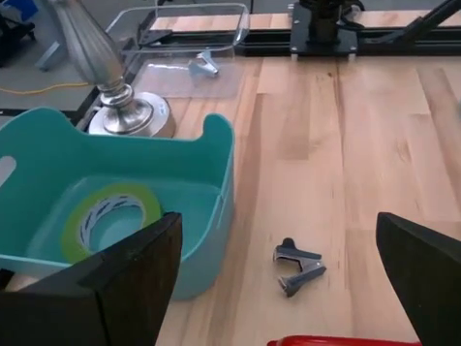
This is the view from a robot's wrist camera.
If only the right half of the picture were kept, would the green tape roll at pixel (117, 196) be cropped out?
yes
Is the gripper's right side, from the camera's view, the side facing the green tape roll at pixel (117, 196)?
no
